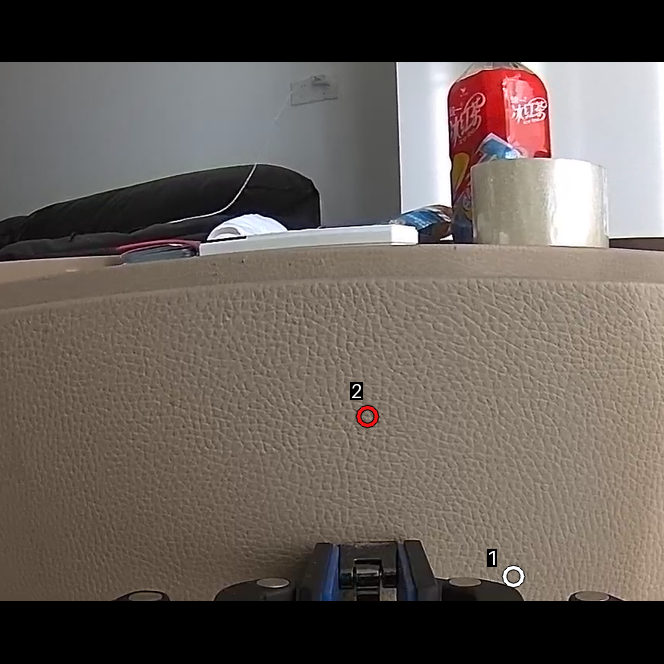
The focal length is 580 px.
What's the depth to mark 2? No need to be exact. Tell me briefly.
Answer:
Approximately 14 cm.
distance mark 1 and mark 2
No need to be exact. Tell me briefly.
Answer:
I'd say 6 cm.
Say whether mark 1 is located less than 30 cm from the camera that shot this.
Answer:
Yes
